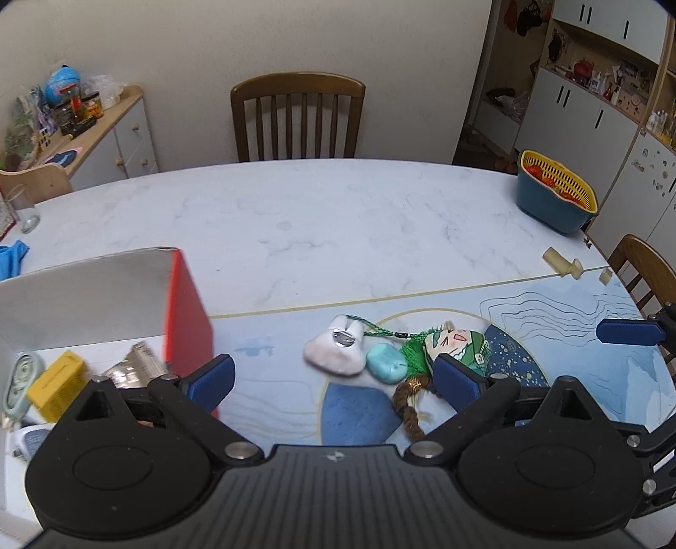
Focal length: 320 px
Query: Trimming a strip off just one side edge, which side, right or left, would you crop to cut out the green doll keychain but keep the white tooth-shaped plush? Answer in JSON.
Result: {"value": "right"}
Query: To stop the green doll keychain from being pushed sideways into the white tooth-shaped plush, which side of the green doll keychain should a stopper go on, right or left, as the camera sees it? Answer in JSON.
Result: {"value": "left"}
